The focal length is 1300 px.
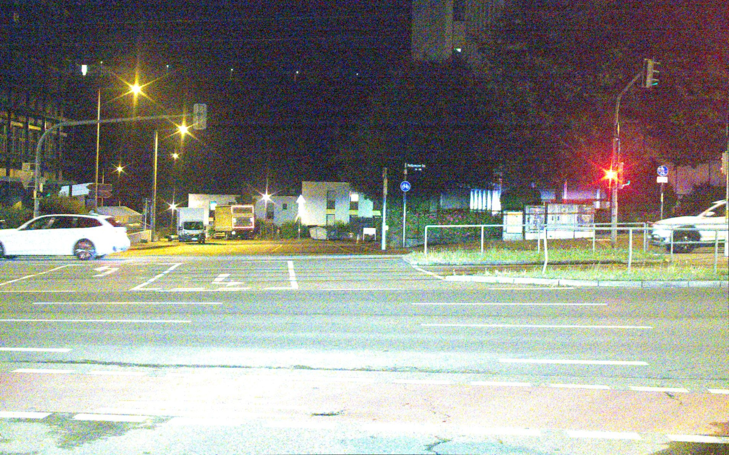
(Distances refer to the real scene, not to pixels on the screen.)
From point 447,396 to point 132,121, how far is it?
141 feet

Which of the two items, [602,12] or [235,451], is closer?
[235,451]

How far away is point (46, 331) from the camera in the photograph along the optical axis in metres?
16.0

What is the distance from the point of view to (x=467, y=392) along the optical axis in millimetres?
11207

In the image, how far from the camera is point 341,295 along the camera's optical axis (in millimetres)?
22109

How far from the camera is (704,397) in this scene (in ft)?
37.1

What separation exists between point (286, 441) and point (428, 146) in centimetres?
4976

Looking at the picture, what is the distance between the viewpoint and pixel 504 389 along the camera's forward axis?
11550 mm

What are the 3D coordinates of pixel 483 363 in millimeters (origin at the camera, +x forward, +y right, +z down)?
(13372, 1252, 1434)

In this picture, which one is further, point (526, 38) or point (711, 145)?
point (711, 145)

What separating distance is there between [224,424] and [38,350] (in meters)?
5.07

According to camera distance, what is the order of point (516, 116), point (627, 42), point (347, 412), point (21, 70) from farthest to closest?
1. point (21, 70)
2. point (627, 42)
3. point (516, 116)
4. point (347, 412)

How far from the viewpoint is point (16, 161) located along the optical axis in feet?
227

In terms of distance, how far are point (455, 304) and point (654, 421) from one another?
10275 millimetres

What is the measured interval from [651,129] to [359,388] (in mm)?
52809

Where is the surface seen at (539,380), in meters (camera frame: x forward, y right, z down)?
(12.19, 1.66, 1.47)

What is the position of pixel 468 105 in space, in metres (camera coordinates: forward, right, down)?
(58.41, 4.77, -5.22)

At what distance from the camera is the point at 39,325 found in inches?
653

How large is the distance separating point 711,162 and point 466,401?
168 feet

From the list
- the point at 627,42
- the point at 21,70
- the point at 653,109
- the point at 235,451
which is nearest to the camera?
the point at 235,451

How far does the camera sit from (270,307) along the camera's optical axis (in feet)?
65.2

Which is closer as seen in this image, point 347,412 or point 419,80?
point 347,412

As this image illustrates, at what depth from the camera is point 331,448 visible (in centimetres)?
849
